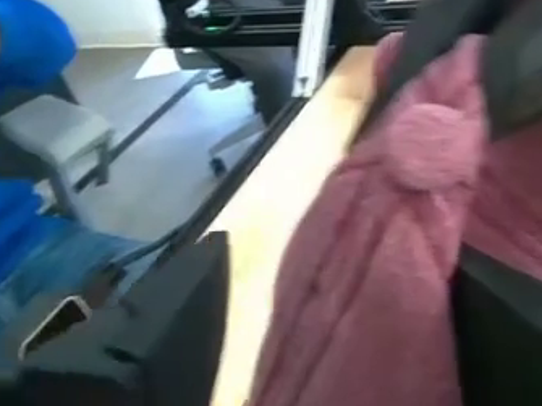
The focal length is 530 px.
In image space, the end effector points at the top button at 419,151 after moving up.
The distance from the camera to the bunched crown at 355,274 is 9.0 centimeters.
The top button at 419,151 sits 9.2 centimeters from the camera.
The lateral move that lines the hand up with the top button at 419,151 is 1.4 centimeters to the right.
The left/right displacement of the bunched crown at 355,274 relative to the tool tip is 0.2 centimeters to the right.
